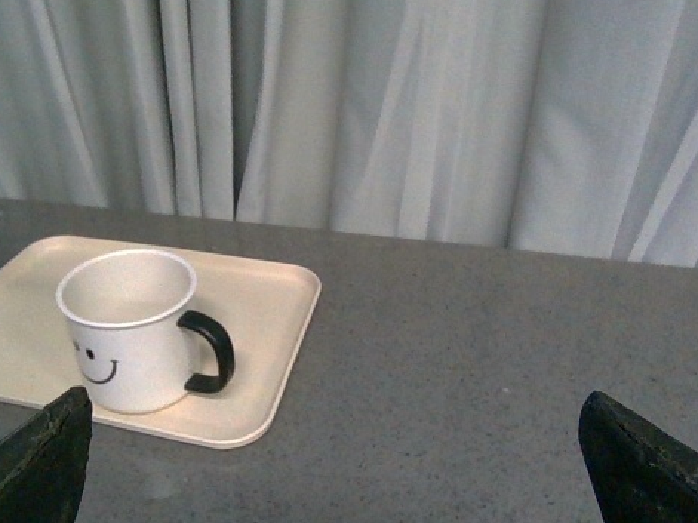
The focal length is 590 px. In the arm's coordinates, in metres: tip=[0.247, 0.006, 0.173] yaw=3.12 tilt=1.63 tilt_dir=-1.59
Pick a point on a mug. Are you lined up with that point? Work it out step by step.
Mug: pixel (125, 298)
Spot straight below the gripper: below the image
Error right in the image ~ -0.141 m
Error up in the image ~ 0.329 m
Image right, in the arm's axes = (cos(yaw), sin(yaw)) = (cos(3.12), sin(3.12)) = (-1.000, 0.022)
Image up, in the arm's axes = (-sin(yaw), cos(yaw)) = (-0.022, -1.000)
Move = error right * image right + error up * image up = -0.141 * (-1.000, 0.022) + 0.329 * (-0.022, -1.000) = (0.134, -0.332) m
New position = tip + move = (0.247, 0.006) + (0.134, -0.332) = (0.381, -0.326) m
Length of the move = sqrt(0.134**2 + (-0.332)**2) = 0.358 m
Lined up (within 0.02 m)? 0.358 >= 0.02, so no
